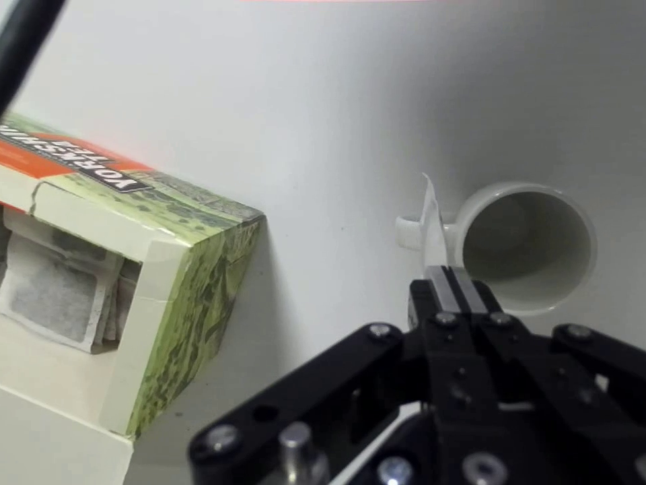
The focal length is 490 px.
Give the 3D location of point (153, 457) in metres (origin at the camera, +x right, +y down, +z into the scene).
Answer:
(-0.146, 0.188, 0.442)

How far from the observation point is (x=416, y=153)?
341 mm

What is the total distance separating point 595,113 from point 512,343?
10.37 inches

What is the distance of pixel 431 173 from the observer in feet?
1.122

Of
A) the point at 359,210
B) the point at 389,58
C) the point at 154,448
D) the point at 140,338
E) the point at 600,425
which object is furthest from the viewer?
the point at 154,448

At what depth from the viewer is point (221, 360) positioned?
16.17 inches

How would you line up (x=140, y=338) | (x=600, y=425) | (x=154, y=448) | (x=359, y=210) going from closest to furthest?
1. (x=600, y=425)
2. (x=140, y=338)
3. (x=359, y=210)
4. (x=154, y=448)

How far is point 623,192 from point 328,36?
0.227m

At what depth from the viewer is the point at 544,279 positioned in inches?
10.70

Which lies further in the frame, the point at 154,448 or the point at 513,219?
the point at 154,448

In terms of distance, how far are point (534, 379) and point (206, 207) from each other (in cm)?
27.2

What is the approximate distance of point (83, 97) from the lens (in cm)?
37.8

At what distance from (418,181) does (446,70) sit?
76 mm

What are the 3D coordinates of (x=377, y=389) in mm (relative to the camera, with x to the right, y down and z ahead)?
(13, 35, 118)

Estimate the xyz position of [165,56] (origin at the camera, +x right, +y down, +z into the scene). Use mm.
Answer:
(-111, -132, 359)

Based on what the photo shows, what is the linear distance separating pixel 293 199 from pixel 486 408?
0.952 ft

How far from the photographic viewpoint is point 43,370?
1.100 ft

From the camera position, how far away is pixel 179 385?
0.338 meters

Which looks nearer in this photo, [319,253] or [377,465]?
[377,465]

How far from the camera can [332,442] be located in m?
0.102

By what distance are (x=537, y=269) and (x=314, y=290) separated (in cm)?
16.6

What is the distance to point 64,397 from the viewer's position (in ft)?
1.038

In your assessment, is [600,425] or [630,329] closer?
[600,425]
